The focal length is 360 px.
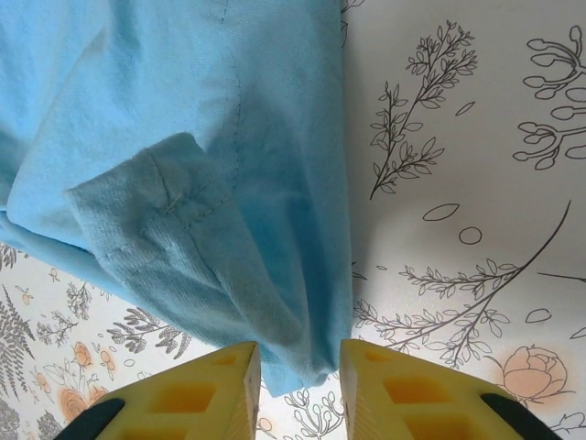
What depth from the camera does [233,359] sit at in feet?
0.260

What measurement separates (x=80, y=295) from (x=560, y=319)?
24.2cm

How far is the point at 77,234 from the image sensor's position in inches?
6.60

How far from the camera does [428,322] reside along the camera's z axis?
4.77 inches

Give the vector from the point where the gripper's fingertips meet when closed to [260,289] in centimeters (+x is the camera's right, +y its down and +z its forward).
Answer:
(-1.1, -1.6, 0.6)

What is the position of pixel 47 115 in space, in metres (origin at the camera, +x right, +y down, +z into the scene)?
(-0.115, -0.048, 0.163)

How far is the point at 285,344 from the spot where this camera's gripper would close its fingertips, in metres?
0.012

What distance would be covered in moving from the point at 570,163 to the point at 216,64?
11.6 centimetres

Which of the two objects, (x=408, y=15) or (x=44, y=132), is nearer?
(x=408, y=15)

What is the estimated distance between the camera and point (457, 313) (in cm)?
11.6

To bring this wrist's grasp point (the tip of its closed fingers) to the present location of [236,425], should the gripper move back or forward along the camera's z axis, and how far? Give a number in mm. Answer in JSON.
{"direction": "back", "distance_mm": 30}

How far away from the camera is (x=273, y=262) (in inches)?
4.62

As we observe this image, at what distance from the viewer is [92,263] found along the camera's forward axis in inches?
6.80

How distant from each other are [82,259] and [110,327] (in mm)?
59

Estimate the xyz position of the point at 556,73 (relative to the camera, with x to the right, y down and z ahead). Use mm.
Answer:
(67, -38, 91)

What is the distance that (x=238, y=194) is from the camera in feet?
0.414

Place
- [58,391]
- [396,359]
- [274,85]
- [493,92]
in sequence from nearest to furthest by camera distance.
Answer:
[396,359], [493,92], [274,85], [58,391]

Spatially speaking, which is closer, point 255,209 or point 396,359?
point 396,359

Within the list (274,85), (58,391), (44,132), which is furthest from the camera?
(58,391)

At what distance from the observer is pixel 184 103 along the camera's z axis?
141 millimetres

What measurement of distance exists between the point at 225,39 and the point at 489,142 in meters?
0.094

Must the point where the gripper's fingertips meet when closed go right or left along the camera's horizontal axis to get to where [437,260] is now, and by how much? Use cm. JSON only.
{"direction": "right", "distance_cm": 4.5}

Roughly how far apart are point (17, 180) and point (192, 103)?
0.106 m

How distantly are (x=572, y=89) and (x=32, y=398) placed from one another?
0.390 m

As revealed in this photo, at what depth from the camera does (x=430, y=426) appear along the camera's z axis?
58 mm

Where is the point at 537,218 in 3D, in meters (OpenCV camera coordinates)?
(0.068, 0.000, 0.100)

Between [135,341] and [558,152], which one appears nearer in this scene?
[558,152]
